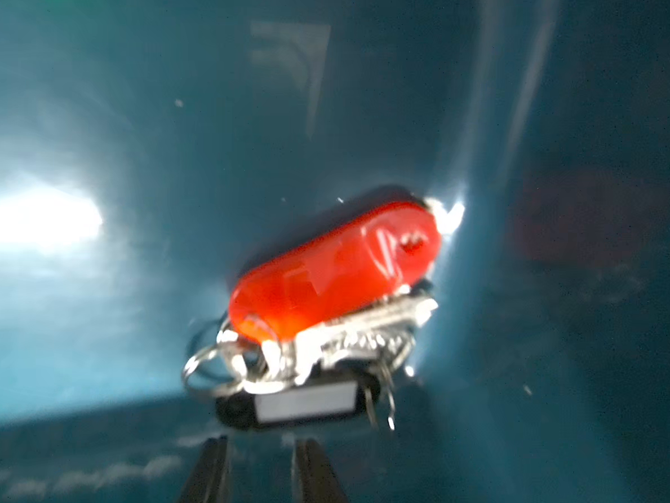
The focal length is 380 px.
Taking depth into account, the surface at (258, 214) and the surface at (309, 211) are 0.4 inches apart.
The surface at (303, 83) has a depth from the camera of 2.4 inches.
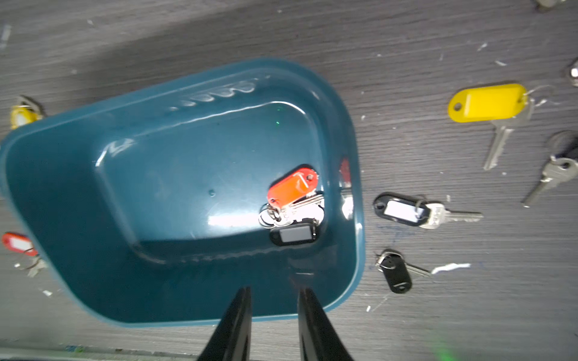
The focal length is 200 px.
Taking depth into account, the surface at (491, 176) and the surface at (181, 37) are 10.7 inches apart.
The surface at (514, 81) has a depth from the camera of 5.6 inches.
